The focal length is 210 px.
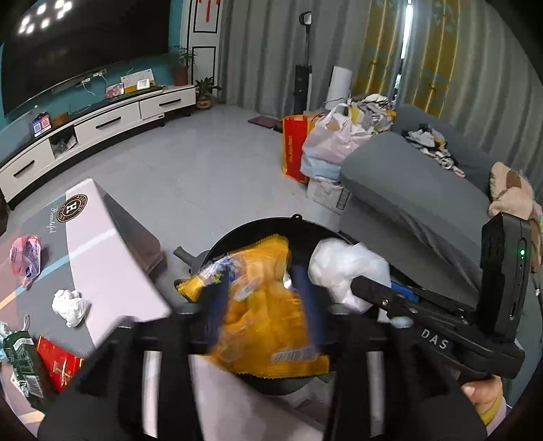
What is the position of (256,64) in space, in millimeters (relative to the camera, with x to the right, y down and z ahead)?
(-76, -1604, 1758)

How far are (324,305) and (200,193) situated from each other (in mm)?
1030

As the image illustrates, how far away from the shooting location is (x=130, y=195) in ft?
3.24

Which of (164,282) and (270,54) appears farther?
(270,54)

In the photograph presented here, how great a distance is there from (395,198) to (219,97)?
2436 millimetres

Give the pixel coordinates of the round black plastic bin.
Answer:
[272,383]

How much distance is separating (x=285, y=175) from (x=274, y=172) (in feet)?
0.24

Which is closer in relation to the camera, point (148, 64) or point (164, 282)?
point (164, 282)

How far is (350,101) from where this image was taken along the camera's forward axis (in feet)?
3.20

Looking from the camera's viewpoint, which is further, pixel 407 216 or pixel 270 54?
pixel 270 54

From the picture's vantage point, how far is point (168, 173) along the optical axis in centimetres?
114.9

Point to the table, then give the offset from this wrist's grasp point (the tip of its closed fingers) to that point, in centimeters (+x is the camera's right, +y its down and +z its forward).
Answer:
(112,271), offset (-19.7, 3.6, 8.3)

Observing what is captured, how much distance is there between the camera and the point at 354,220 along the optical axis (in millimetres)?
684

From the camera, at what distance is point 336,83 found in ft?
3.95

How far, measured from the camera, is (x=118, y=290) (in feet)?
0.65

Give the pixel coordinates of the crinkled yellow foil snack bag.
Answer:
(268, 322)

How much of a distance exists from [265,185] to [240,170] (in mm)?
202

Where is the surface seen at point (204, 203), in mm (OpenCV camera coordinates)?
(-287, -68, 990)

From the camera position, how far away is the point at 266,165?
1286 millimetres

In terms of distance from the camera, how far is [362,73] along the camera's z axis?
1.24 meters
